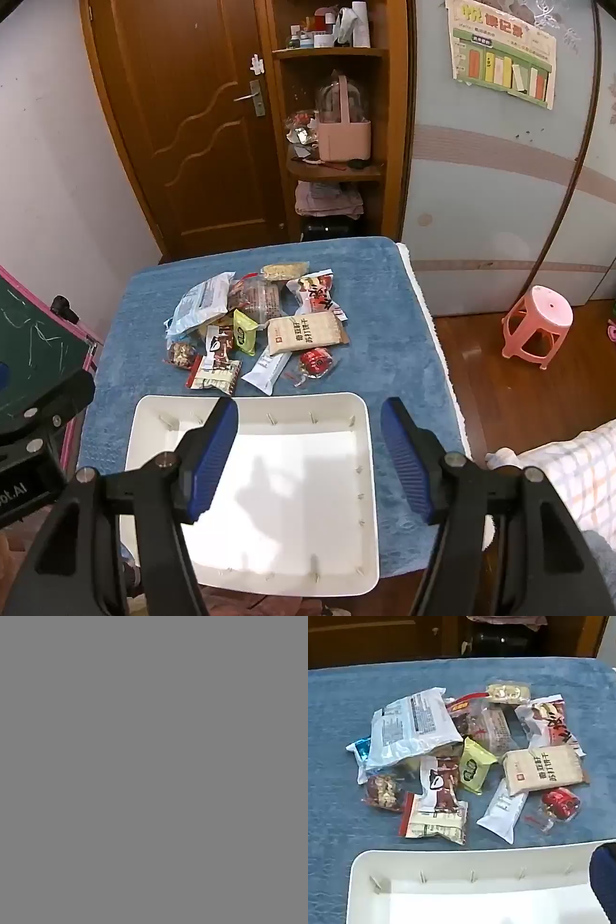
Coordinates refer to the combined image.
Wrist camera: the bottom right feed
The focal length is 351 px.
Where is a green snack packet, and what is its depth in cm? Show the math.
Location: (477, 772)
Edge pixels: (462, 785), (482, 747)
Span in the image = √((482 − 462)² + (785 − 747)²) = 43 px
Physical span ≈ 5.1 cm
Depth = focal length × physical span ÷ span in the image = 351 × 5.1 ÷ 43 = 41.6 cm
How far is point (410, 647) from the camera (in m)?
1.519
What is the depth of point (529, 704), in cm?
47.8
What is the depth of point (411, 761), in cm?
42.9
